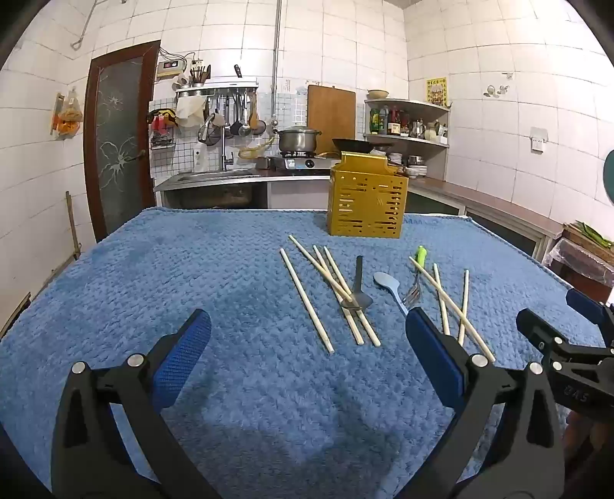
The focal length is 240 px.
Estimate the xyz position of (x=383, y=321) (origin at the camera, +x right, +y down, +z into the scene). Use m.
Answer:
(0.085, 0.085, 0.241)

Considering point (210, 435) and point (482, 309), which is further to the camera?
point (482, 309)

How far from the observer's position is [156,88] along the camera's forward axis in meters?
1.187

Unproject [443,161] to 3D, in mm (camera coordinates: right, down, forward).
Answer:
(1168, -704, 1685)

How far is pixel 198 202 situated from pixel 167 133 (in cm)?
68.8

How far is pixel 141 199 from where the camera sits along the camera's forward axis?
1.487 metres

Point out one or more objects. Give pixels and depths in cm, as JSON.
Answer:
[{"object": "corner shelf", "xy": [409, 123], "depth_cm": 173.1}, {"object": "stove", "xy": [303, 163], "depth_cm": 130.1}, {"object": "wooden cutting board", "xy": [331, 119], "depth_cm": 172.6}, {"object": "silver pot", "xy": [298, 138], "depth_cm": 135.4}, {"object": "brown door", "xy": [122, 134], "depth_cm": 123.5}]

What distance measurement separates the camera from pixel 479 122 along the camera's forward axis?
1.253 m

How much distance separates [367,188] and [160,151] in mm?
1630

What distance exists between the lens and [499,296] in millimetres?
274

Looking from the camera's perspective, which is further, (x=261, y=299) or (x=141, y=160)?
(x=141, y=160)

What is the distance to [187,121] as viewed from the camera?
1.275 m

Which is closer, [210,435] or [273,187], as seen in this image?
[210,435]

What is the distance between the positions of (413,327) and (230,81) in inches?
71.35

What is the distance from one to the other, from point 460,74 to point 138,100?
2.524 meters

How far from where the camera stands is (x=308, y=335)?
0.220 meters

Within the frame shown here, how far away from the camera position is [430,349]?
0.255 ft

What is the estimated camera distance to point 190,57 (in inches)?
45.63
